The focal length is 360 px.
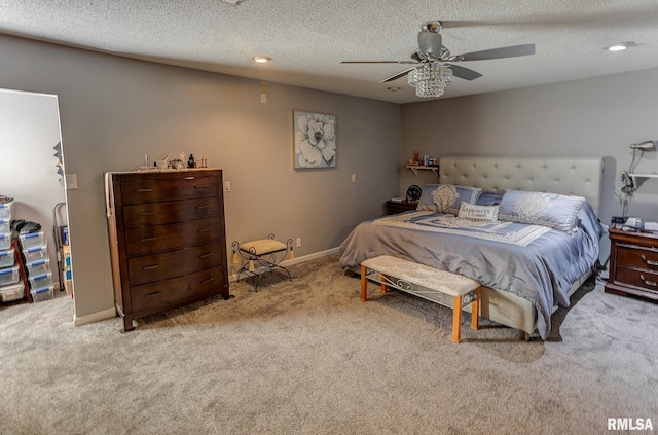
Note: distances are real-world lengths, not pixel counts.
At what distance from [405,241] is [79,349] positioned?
289 centimetres

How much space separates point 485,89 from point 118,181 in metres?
4.41

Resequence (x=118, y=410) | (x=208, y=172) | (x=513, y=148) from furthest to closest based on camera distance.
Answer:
1. (x=513, y=148)
2. (x=208, y=172)
3. (x=118, y=410)

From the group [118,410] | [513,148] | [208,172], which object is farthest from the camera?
[513,148]

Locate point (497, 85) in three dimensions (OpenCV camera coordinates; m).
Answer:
(2.09, -1.64, 4.47)

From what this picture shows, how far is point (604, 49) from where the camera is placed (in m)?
3.00

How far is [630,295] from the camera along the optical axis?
3.50 meters

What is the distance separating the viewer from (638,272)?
135 inches

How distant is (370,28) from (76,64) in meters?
2.38

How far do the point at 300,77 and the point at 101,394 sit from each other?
3.38 meters

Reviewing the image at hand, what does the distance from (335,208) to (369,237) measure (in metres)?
1.37

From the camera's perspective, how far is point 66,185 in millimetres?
2949

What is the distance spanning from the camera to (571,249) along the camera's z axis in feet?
10.8

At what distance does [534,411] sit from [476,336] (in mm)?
843

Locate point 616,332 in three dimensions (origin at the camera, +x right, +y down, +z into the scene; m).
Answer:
(2.29, 0.92, 2.86)

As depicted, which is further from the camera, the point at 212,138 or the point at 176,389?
the point at 212,138

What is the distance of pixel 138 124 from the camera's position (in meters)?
3.30

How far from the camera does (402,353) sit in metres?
2.63

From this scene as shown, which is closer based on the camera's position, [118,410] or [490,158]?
[118,410]

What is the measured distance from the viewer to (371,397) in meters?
2.17

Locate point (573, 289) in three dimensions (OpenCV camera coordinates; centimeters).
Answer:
(239, 70, 352)

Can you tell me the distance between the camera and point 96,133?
3074 millimetres

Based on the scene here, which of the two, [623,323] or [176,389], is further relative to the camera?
[623,323]
